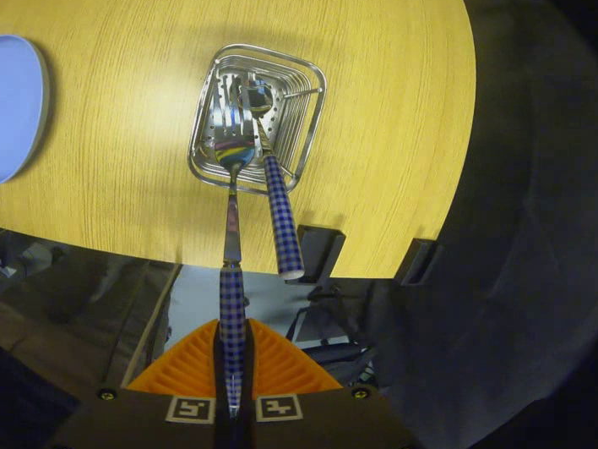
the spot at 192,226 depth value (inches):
11.1
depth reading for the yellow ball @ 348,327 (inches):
not in the image
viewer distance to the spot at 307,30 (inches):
8.9
